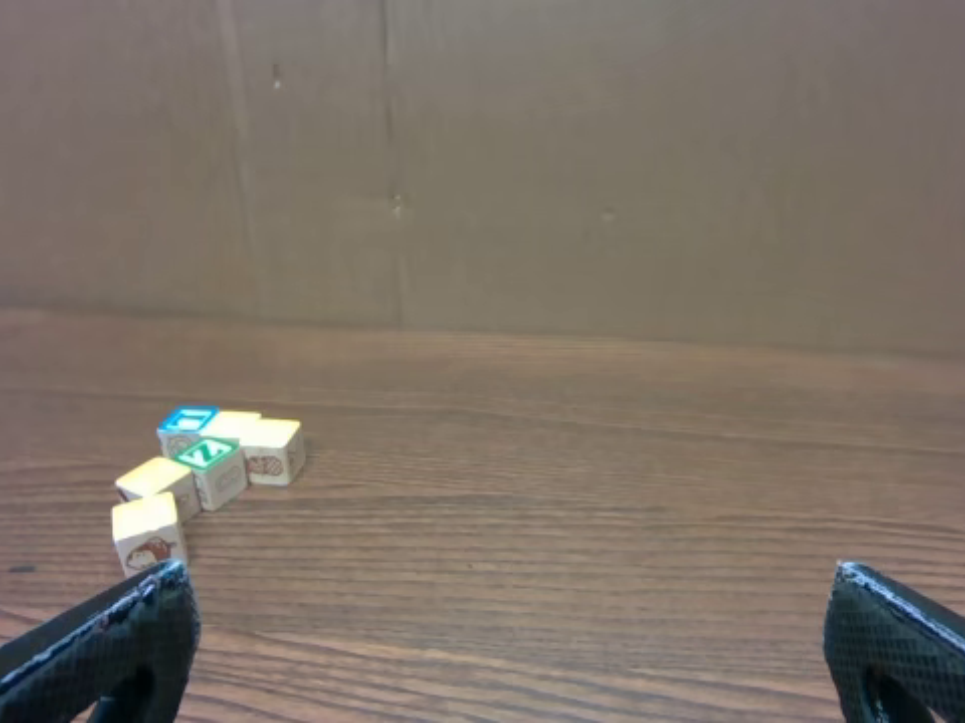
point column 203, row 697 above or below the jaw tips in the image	below
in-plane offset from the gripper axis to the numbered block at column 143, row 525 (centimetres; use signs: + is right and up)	-19, -15
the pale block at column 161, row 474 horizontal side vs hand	left
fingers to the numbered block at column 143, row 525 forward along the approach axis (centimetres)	20
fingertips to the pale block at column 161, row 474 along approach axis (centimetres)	24
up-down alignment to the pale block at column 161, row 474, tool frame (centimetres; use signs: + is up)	-14
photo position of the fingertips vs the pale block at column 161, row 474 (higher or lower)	lower
